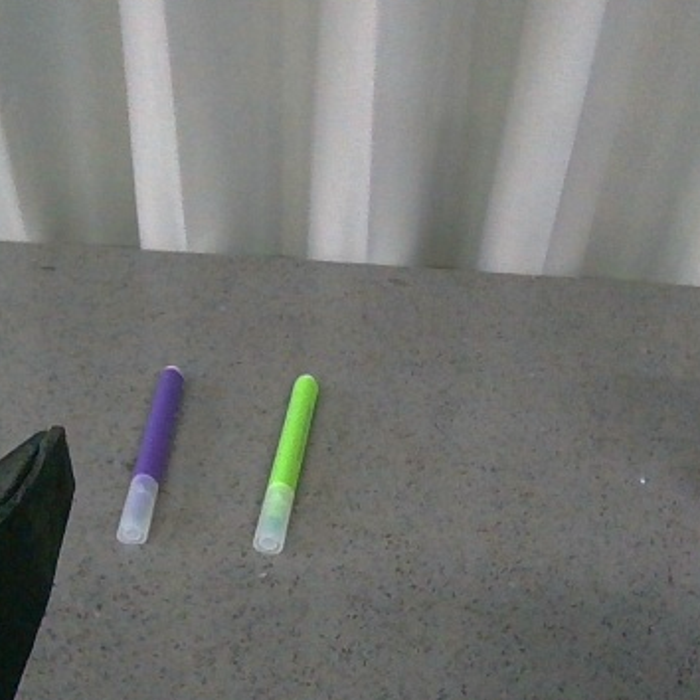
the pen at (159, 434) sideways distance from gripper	left 0.097 meters
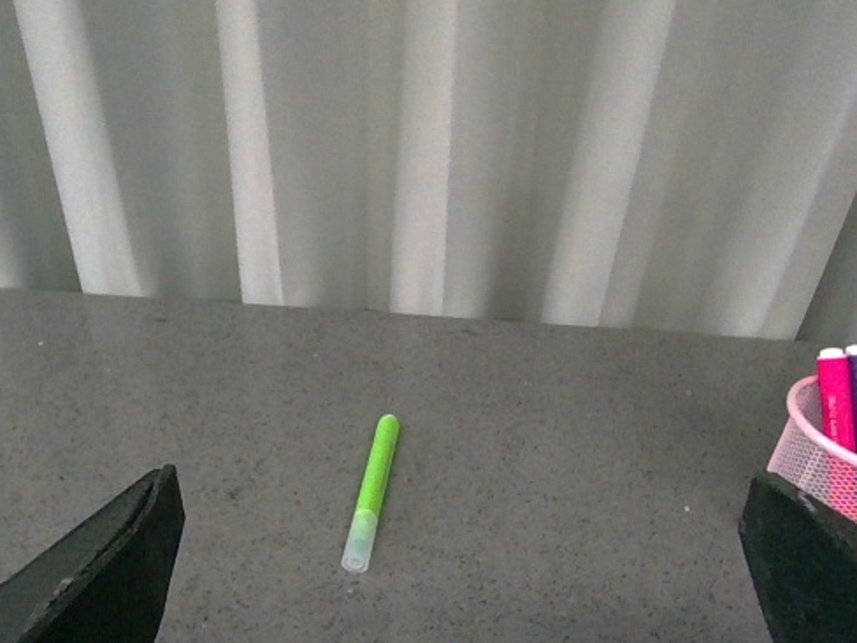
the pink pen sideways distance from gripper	right 0.241 meters
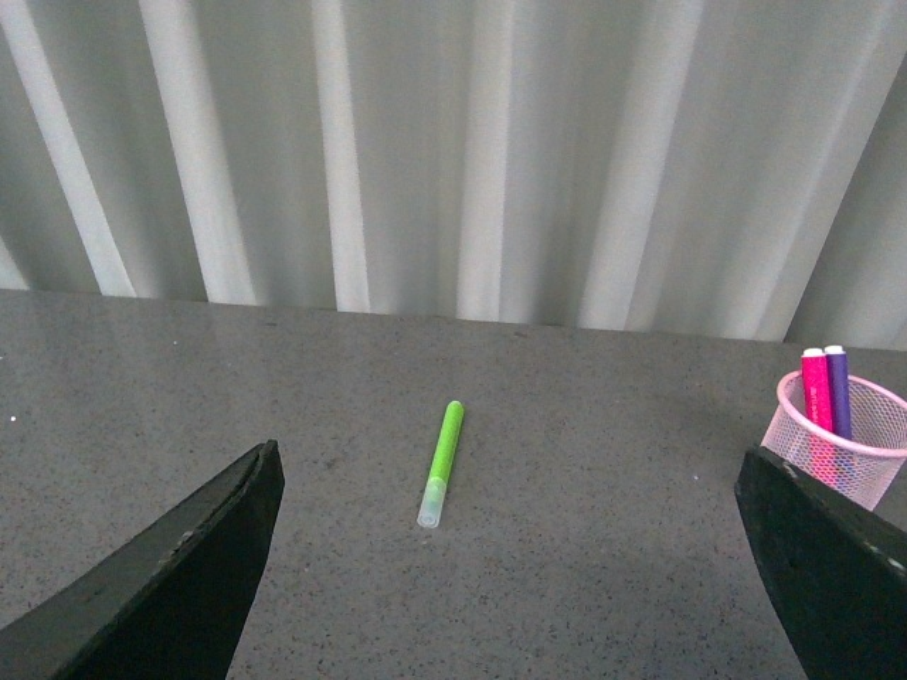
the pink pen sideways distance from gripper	right 0.241 meters
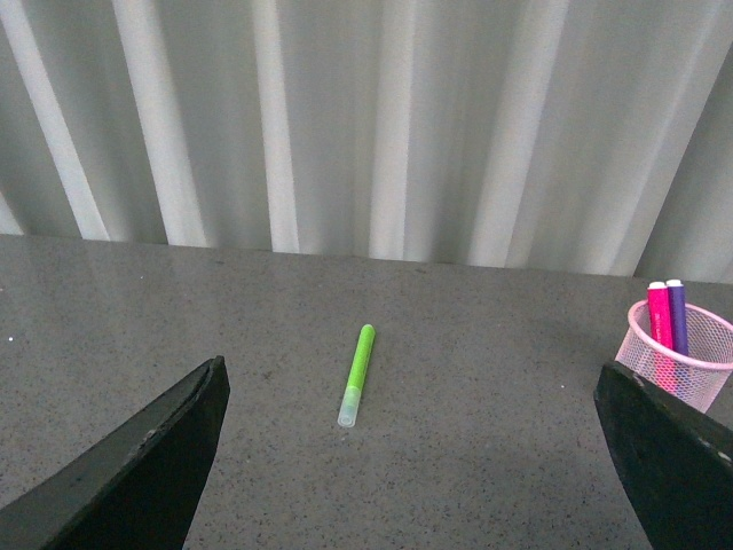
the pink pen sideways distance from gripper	right 0.242 meters
